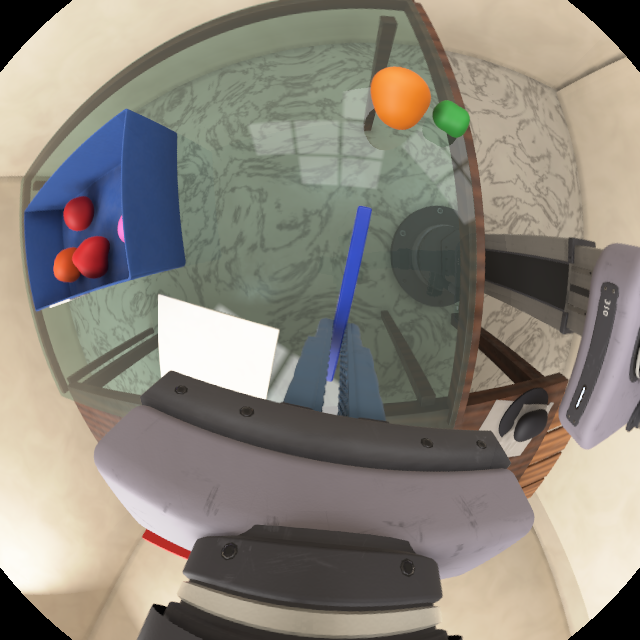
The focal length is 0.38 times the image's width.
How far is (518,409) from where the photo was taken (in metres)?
0.45

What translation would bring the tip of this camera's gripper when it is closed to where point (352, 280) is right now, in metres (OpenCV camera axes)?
(0.010, -0.042, -0.024)

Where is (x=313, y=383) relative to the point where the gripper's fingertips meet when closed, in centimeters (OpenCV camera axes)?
(-1.8, 1.7, -9.8)

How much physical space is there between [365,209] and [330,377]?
142mm

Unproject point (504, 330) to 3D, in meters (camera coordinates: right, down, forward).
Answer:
(1.056, 0.060, 1.118)

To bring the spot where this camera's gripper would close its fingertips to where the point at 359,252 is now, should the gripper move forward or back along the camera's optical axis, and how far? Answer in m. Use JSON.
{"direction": "back", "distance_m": 0.031}

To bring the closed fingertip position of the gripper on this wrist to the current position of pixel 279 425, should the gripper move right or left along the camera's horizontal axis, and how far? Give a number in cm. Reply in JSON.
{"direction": "left", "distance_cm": 2.7}

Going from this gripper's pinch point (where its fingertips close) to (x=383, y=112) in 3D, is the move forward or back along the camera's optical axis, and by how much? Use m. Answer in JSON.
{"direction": "forward", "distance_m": 0.022}

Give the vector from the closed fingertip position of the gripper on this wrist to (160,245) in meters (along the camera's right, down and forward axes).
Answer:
(-0.263, -0.128, 0.104)

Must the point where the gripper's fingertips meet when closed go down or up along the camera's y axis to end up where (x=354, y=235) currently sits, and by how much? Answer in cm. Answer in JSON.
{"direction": "up", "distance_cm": 7.5}

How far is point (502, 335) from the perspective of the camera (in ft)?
3.70

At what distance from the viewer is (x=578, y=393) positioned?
6.76 inches

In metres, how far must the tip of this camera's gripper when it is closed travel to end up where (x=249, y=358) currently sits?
0.27

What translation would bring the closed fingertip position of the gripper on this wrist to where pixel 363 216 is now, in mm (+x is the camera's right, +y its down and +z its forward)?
(17, -88, -40)

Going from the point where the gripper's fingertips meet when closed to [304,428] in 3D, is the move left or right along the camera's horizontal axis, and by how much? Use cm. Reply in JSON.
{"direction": "left", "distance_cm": 1.9}

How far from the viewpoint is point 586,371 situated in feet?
0.53

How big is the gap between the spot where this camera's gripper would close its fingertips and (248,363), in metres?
0.28

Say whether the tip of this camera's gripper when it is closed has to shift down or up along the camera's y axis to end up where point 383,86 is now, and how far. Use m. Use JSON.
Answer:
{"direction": "up", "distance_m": 0.299}
